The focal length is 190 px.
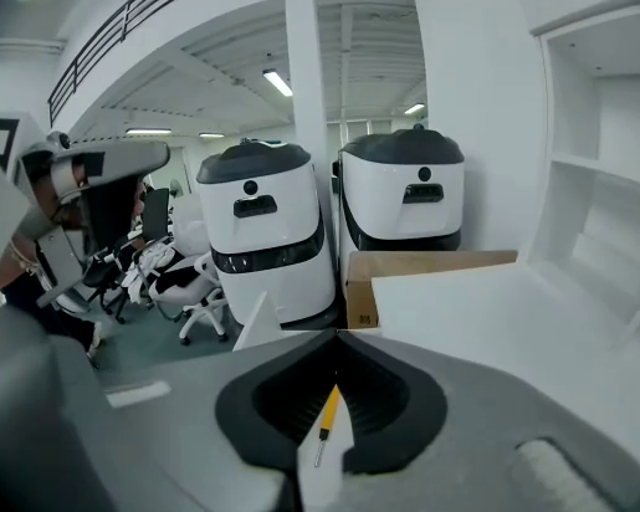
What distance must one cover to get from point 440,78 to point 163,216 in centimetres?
209.0

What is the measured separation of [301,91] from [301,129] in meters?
0.276

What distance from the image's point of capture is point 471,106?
1.784 feet

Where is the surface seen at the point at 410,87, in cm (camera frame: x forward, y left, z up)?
(276.7, -184.7, 352.0)

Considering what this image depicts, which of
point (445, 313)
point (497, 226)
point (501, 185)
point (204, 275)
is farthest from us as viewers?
point (204, 275)

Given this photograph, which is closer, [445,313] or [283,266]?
[445,313]

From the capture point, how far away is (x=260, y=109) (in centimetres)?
368.4

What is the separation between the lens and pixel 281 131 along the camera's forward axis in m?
4.848

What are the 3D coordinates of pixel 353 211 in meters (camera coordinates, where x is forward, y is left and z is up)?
(0.743, -0.136, 0.181)

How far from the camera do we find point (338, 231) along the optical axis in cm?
104.9

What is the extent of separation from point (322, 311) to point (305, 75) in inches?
59.87

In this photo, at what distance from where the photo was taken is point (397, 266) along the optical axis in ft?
1.669

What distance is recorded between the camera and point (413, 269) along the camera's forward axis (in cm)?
48.7

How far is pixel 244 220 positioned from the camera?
70.7 centimetres

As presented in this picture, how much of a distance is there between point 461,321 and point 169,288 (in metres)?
1.327

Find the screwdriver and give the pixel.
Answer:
(327, 416)

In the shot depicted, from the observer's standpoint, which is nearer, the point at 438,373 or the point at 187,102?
the point at 438,373

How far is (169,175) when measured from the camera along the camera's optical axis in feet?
16.503
